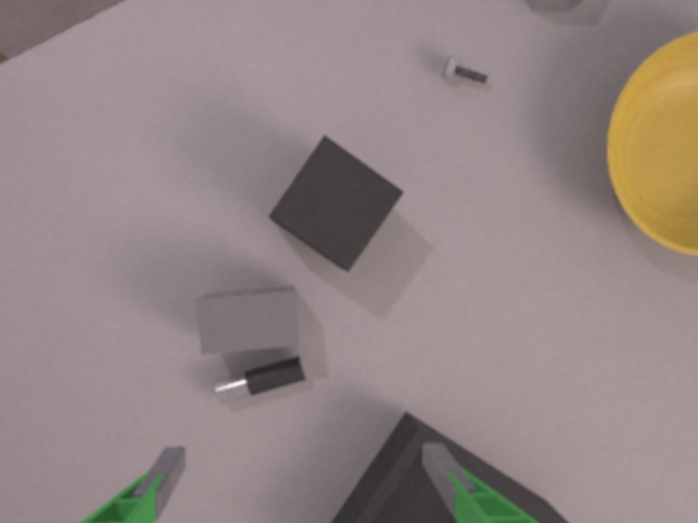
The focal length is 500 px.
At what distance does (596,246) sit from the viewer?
30.7cm

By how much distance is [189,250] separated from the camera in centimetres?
28.0

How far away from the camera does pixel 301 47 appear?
0.284 metres

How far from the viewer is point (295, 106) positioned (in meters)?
0.285

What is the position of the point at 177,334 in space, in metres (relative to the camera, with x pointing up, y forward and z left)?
(-0.042, 0.281, 0.100)

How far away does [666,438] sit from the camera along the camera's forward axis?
316 mm

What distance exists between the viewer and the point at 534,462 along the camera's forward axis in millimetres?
307

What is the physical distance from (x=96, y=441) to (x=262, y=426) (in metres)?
0.097

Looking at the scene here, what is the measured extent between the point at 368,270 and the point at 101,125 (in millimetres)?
170

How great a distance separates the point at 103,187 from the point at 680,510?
39.6cm

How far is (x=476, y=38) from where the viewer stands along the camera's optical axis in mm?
295

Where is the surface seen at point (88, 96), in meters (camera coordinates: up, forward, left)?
(0.091, 0.272, 0.144)

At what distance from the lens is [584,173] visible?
0.305 m

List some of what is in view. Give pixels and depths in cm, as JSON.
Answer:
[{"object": "bolt", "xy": [461, 70], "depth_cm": 28.7}, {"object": "block", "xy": [336, 204], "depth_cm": 24.2}, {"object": "battery", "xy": [259, 380], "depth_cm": 27.3}]
